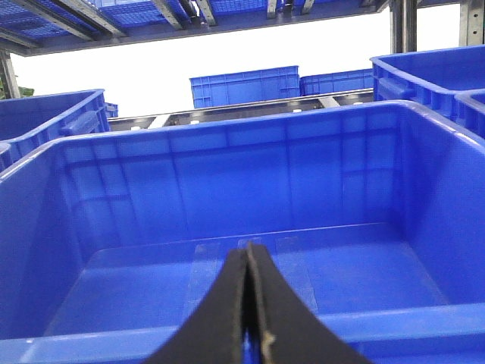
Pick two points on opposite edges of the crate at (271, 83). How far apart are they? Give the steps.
Real size ~ 37.7 cm
Edges: (192, 93), (298, 80)
Size in the image = sqrt((298 - 192)**2 + (93 - 80)**2) = 107 px
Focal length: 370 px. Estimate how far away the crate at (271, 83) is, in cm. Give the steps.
Distance = focal length * real size / size in the image = 370 * 37.7 / 107 = 130.4 cm
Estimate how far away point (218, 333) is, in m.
0.071
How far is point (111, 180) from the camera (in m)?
0.450
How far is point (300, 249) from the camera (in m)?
0.442
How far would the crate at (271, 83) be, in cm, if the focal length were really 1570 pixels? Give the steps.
Distance = focal length * real size / size in the image = 1570 * 37.7 / 107 = 553.2 cm
